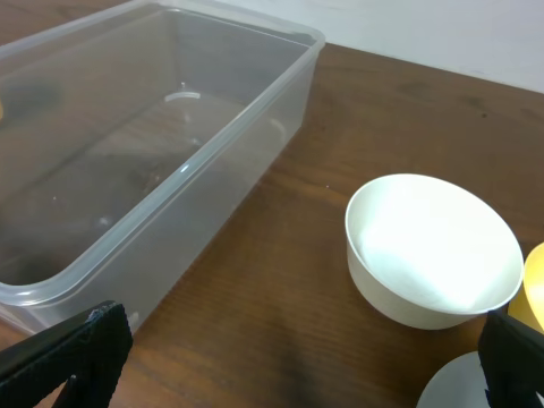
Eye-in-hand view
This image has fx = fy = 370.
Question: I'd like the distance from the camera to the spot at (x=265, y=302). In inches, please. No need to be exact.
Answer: Roughly 10 in from the viewpoint.

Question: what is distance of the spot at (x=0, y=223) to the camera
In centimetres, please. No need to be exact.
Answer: About 29 cm from the camera.

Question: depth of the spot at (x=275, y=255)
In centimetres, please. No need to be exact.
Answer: The camera is 28 cm from the spot at (x=275, y=255).

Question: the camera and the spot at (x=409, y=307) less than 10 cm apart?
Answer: no

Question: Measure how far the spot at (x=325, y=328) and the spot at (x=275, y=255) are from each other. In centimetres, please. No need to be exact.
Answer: Close to 7 cm.

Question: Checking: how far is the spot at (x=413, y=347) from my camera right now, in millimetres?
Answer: About 232 mm.

